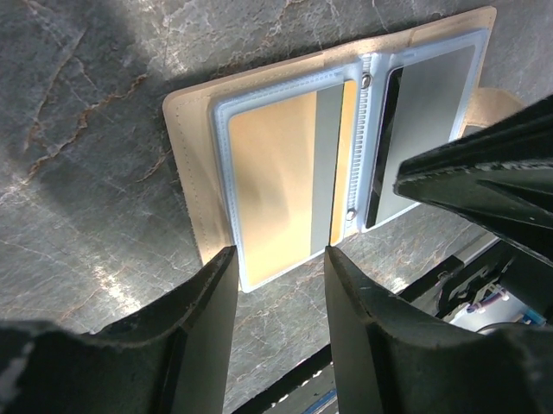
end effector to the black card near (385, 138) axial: 2.1 in
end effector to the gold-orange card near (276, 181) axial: 1.0 in
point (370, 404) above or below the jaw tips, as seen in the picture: Below
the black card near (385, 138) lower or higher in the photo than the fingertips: Higher
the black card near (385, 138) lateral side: Right
